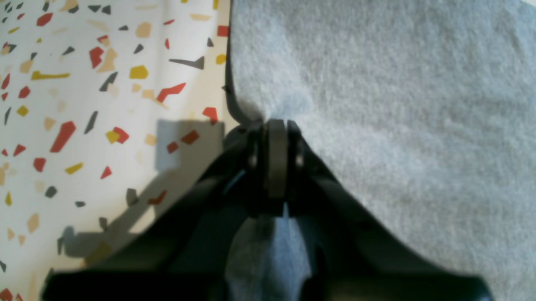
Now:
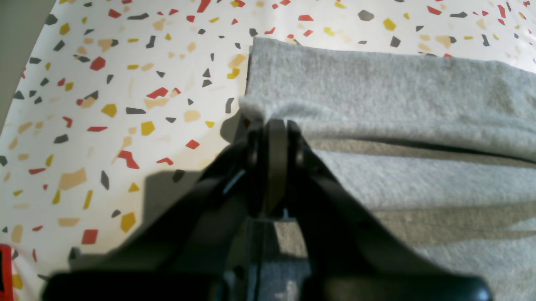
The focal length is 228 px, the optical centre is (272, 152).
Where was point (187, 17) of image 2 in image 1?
[35, 160]
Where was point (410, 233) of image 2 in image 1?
out of view
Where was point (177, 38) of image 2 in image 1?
[12, 203]
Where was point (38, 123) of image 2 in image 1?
out of view
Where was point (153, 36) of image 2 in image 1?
out of view
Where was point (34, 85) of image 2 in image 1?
out of view
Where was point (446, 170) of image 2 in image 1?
out of view
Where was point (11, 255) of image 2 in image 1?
out of view
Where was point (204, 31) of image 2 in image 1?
[56, 189]
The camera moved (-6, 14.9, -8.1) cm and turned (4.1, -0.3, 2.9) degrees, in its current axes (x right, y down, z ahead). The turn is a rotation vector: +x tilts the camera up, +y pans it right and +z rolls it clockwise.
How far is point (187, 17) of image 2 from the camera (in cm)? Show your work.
Same point in image 1: (35, 160)
Lens distortion: small
Without the rotation = (35, 160) rotated by (-4.1, 0.3, -2.9) degrees = (37, 188)
Parallax in y = 188 − 17 = 171 px
Pixels from centre = 188 − 152 = 36 px
Depth = (focal length × move down − pixels from centre × move ahead) / parallax = (228 × 14.9 − 36 × (-8.1)) / 171 = (3397.2 − (-291.6)) / 171 = 3688.8 / 171 = 21.6 cm
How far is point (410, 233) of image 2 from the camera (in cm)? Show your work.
Same point in image 1: out of view, so can't triangulate
Estimated depth ≈ 13.8 cm
